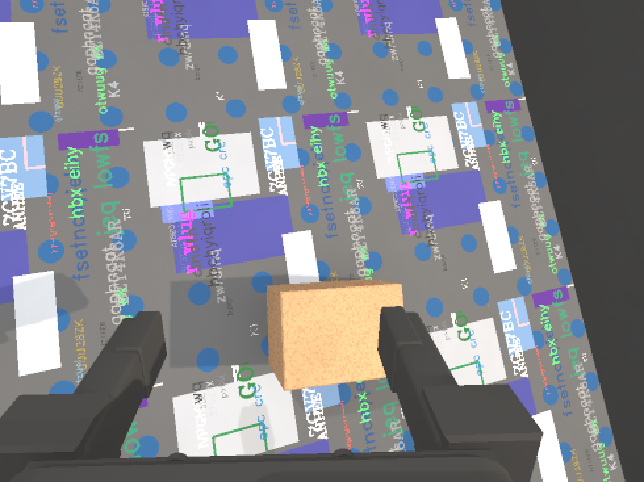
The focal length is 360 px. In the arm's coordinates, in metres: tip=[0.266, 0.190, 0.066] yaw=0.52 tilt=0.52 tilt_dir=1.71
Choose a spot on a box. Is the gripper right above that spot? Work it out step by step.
Box: pixel (327, 331)
Spot straight below the gripper: (244, 300)
Gap right in the image ≈ 0.039 m
Gap up in the image ≈ -0.013 m
Image right, in the arm's axes = (cos(yaw), sin(yaw)) = (cos(0.52), sin(0.52)) = (0.868, 0.497)
Image up, in the arm's axes = (-sin(yaw), cos(yaw)) = (-0.497, 0.868)
Move = gap right × image right + gap up × image up = 0.039 × (0.868, 0.497) + (-0.013) × (-0.497, 0.868) = (0.040, 0.008) m
New position = tip + move = (0.266, 0.190) + (0.040, 0.008) = (0.306, 0.198) m
Length of the move = √(0.040² + 0.008²) = 0.041 m
Lined up (within 0.02 m)? 0.041 ≥ 0.02, so no
